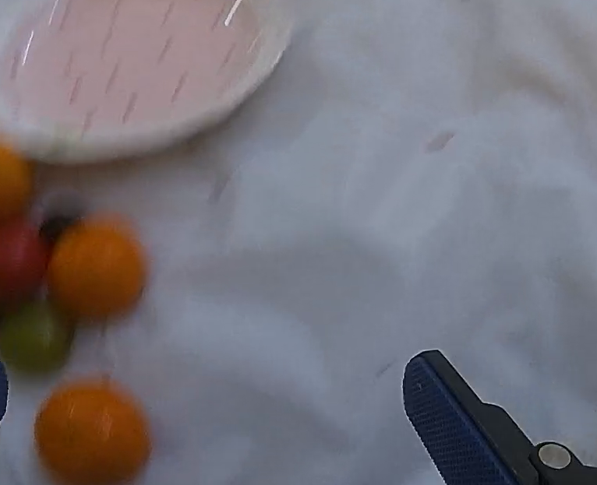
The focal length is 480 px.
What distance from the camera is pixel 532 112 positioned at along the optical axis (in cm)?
25.2

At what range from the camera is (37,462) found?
0.158m

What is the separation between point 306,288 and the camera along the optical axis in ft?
0.623

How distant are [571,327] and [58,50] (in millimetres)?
334

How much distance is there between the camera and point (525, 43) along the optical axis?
266mm

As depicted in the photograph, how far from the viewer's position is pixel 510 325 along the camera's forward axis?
7.56 inches

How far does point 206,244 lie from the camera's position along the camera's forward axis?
0.677ft

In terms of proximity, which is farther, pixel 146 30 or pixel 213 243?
pixel 146 30

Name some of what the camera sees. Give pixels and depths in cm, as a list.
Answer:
- red fruit (12,259): 16.8 cm
- lone orange (92,434): 14.2 cm
- green fruit (35,337): 17.1 cm
- bowl (132,52): 27.3 cm
- quilt (459,209): 20.9 cm

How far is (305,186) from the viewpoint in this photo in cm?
21.2

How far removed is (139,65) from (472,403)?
0.861 ft

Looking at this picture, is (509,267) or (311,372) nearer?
(311,372)

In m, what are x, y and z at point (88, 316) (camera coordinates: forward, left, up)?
(0.184, 0.086, -0.032)

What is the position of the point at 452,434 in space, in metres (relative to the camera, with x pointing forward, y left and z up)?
(0.091, -0.033, -0.039)

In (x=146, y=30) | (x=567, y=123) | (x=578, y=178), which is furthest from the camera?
(x=146, y=30)

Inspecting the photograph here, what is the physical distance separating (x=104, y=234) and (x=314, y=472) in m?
0.126

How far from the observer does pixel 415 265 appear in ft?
0.622

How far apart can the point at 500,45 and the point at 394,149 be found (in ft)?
0.400
